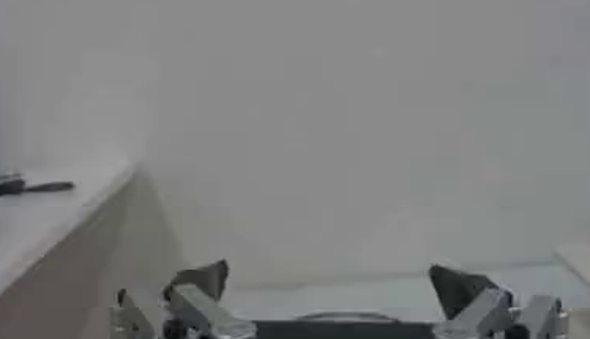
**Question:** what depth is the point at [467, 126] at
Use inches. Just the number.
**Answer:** 26.4

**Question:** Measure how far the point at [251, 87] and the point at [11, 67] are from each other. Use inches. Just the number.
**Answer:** 13.0

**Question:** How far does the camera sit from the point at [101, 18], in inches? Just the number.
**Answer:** 26.5

